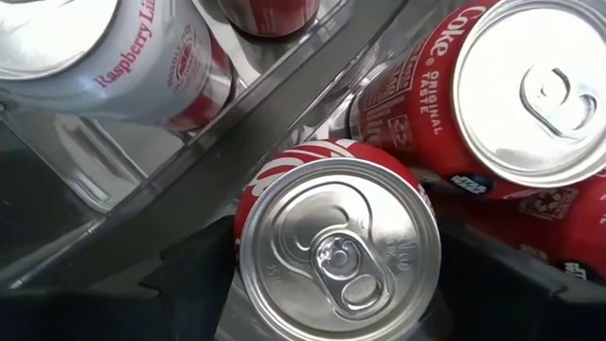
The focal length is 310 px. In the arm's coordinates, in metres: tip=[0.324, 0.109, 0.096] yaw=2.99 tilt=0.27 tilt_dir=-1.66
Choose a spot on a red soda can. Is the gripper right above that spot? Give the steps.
Red soda can: pixel (337, 251)
Where the gripper would land: (334, 225)
Gap right in the picture ≈ -0.001 m
Gap up in the picture ≈ 0.000 m
Picture right, in the arm's axes = (cos(yaw), sin(yaw)) = (cos(2.99), sin(2.99)) = (-0.989, 0.151)
Picture up, in the arm's axes = (-sin(yaw), cos(yaw)) = (-0.151, -0.989)
Move = gap right · picture right + gap up · picture up = -0.001 · (-0.989, 0.151) + 0.000 · (-0.151, -0.989) = (0.001, 0.000) m
Goal = tip + move = (0.324, 0.109) + (0.001, 0.000) = (0.325, 0.109) m
Length of the move = √(0.001² + 0.000²) = 0.001 m
Lined up (within 0.02 m)? 0.001 < 0.02, so yes
